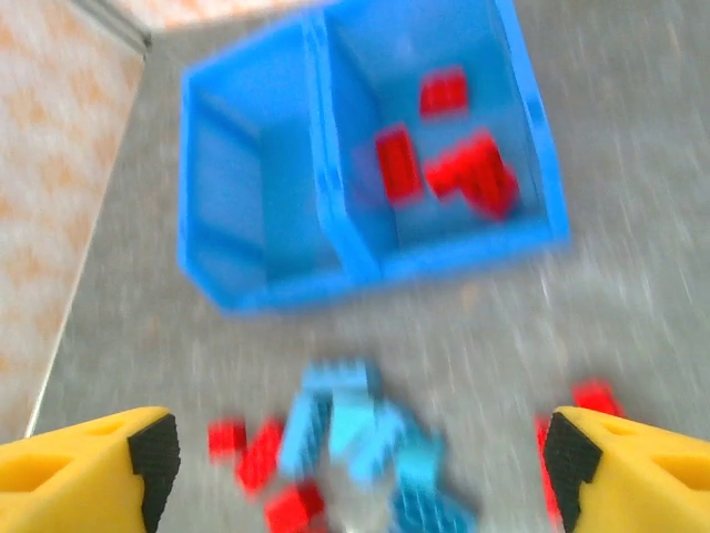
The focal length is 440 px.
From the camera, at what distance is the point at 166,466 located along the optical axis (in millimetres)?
89

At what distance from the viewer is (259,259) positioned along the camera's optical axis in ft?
1.507

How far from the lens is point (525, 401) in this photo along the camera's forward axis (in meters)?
0.333

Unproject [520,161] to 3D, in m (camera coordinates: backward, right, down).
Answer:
(-0.372, 0.139, -0.087)

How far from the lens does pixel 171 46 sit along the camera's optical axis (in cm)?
64.7

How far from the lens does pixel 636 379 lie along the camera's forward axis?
1.004 feet

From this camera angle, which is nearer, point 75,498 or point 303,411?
point 75,498

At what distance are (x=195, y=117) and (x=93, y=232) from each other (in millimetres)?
313

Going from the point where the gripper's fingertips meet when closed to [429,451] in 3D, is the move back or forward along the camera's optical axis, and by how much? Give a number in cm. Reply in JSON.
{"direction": "forward", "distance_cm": 23.8}

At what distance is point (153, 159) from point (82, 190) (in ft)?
0.563

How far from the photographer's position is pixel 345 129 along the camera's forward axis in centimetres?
35.2

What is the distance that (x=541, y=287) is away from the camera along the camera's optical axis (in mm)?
347

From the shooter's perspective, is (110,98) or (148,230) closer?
(148,230)

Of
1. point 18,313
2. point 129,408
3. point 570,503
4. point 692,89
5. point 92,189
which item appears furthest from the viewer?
point 92,189

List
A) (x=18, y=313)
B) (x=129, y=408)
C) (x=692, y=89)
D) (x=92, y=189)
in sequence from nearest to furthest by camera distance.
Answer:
1. (x=692, y=89)
2. (x=129, y=408)
3. (x=18, y=313)
4. (x=92, y=189)

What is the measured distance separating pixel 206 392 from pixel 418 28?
42.2 centimetres

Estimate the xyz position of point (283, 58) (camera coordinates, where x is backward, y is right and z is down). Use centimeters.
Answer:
(-41.0, -7.2, -19.4)

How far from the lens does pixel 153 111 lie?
2.056 ft

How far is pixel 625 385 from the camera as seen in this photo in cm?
30.8

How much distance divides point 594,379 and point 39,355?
739 millimetres

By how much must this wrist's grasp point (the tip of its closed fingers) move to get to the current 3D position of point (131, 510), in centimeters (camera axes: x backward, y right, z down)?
(1.7, -4.1, 0.9)

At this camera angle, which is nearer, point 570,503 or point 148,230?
point 570,503

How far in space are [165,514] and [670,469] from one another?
513 millimetres

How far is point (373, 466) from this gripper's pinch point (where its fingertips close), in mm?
278

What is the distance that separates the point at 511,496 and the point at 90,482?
13.04 inches

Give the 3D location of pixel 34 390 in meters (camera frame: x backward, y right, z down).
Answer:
(-0.649, -0.491, 0.193)

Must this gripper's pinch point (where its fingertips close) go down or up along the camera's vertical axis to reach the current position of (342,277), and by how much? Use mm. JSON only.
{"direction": "up", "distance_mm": 23}
